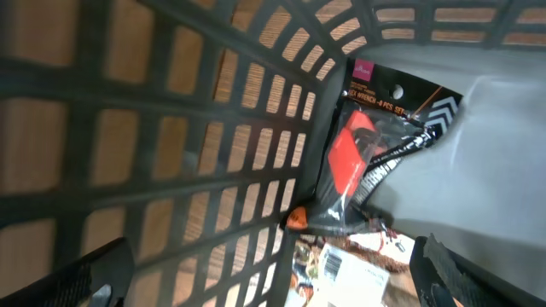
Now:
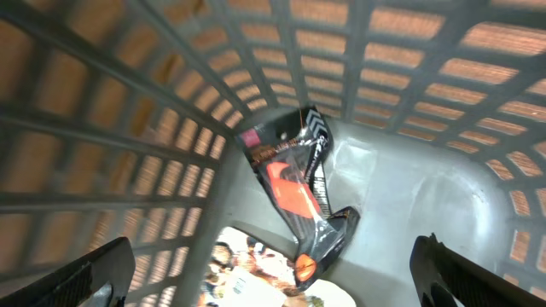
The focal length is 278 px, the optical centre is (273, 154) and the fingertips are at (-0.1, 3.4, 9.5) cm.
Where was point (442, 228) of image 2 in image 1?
out of view
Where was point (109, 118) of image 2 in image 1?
[189, 81]
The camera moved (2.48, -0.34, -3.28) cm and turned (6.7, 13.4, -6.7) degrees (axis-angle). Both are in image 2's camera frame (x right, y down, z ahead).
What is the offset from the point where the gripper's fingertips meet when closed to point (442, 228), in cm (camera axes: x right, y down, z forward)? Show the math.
Match in image 1: out of view, so can't triangulate
Depth ≈ 21.4 cm
Right of the camera ≈ 13.2 cm
Down from the camera ≈ 5.8 cm
From the fingertips = (right, down, depth) − fingertips = (13.2, 5.8, 21.4) − (-0.1, 3.4, 9.5) = (13.3, 2.4, 11.9) cm
If I closed now, would that point be between the fingertips? no
